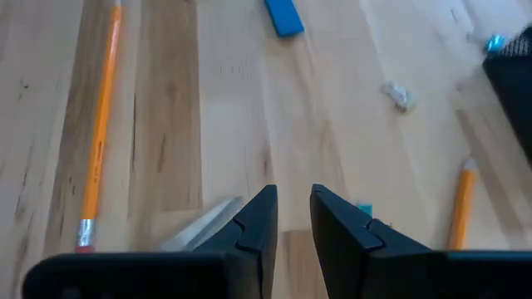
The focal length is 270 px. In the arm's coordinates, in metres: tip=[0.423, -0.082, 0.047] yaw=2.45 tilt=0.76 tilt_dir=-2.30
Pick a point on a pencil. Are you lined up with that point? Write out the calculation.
Pencil: at (86, 232)
Going straight down, the gripper lands at: (286, 217)
Offset right in the image ≈ -0.114 m
Offset up in the image ≈ -0.010 m
Image right, in the arm's axes = (cos(yaw), sin(yaw)) = (cos(2.45), sin(2.45)) = (-0.770, 0.638)
Image up, in the arm's axes = (-sin(yaw), cos(yaw)) = (-0.638, -0.770)
Move = offset right × image right + offset up × image up = -0.114 × (-0.770, 0.638) + (-0.010) × (-0.638, -0.770) = (0.094, -0.065) m
Target = tip + move = (0.423, -0.082) + (0.094, -0.065) = (0.517, -0.147) m
Length of the move = √(0.094² + (-0.065)²) = 0.114 m
Lined up (within 0.02 m)? 0.114 ≥ 0.02, so no
